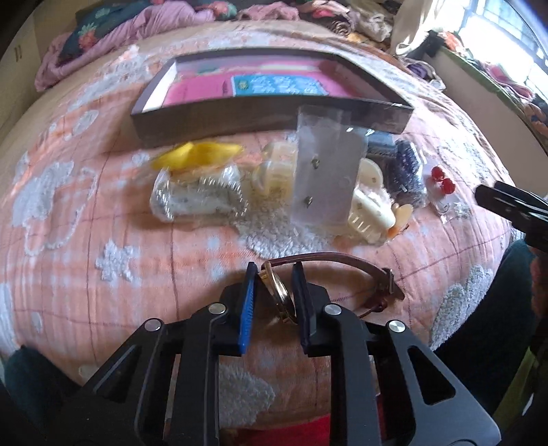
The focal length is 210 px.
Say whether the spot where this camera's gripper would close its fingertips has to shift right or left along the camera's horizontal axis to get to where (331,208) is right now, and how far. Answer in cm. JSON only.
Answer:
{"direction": "right", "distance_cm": 3.8}

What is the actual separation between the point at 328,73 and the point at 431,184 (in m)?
0.267

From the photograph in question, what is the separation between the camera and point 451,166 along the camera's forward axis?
19.9 cm

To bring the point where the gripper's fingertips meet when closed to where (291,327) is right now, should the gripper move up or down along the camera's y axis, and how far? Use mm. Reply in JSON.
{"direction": "down", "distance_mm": 29}

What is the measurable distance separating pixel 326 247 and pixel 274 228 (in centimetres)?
3.7

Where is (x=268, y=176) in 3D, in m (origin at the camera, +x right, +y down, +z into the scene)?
(-0.004, -0.027, 0.134)

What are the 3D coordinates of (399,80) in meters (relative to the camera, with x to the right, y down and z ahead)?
(0.308, -0.337, 0.367)

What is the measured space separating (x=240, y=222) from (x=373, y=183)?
3.96 inches

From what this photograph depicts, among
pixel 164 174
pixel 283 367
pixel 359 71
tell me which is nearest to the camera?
pixel 283 367

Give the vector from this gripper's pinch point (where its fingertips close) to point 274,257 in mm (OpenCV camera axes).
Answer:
(1, -11, 1)

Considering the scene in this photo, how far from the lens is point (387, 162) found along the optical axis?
6.73 inches

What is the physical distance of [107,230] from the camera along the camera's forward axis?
12.5 centimetres

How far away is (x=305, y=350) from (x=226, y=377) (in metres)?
0.069

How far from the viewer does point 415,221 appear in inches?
6.19

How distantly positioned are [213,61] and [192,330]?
15.06 inches

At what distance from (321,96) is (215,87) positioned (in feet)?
0.501

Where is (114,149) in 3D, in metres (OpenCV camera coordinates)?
(-0.166, -0.073, 0.166)

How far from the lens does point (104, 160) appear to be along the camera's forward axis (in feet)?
0.516

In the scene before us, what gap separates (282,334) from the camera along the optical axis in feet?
0.364

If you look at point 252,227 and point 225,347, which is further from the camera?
point 252,227

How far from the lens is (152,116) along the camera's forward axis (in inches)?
5.58

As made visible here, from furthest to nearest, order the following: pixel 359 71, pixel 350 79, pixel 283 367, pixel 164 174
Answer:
pixel 350 79 > pixel 359 71 > pixel 164 174 > pixel 283 367

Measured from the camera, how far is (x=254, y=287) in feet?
0.344

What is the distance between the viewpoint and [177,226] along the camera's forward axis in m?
0.134

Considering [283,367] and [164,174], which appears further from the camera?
[164,174]

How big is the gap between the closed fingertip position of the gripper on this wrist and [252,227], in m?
0.034
